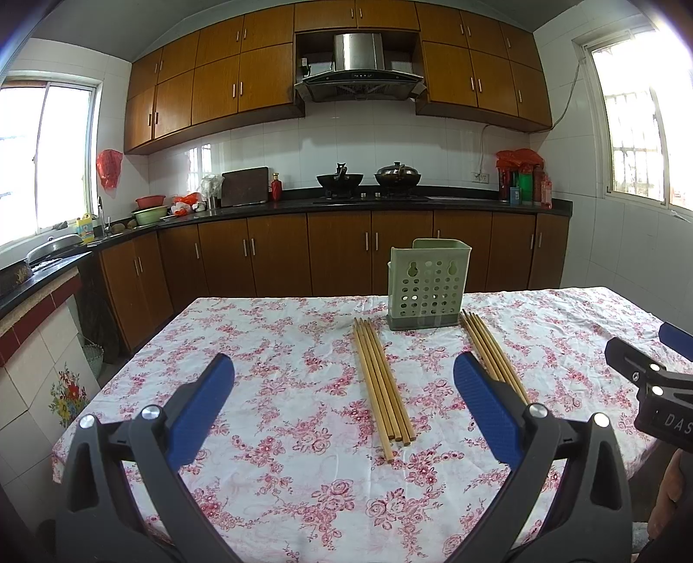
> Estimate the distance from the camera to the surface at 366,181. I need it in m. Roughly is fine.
1.9 meters.
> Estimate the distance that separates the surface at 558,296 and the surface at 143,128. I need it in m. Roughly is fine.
2.7 meters.
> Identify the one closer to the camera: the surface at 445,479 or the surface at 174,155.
The surface at 445,479.
